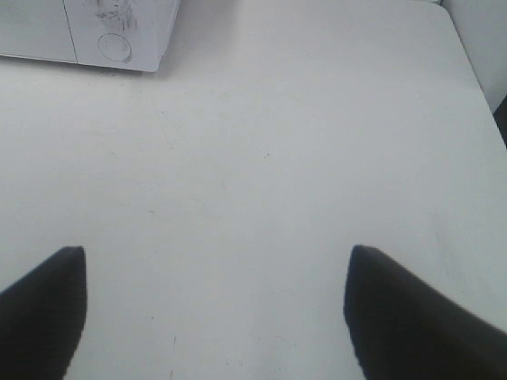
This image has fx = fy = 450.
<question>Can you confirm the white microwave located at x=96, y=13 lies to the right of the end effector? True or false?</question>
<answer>False</answer>
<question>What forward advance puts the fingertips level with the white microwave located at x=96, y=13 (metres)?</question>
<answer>0.368 metres along the approach axis.</answer>
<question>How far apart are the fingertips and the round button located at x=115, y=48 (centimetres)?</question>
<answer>My estimate: 42.2 centimetres.</answer>
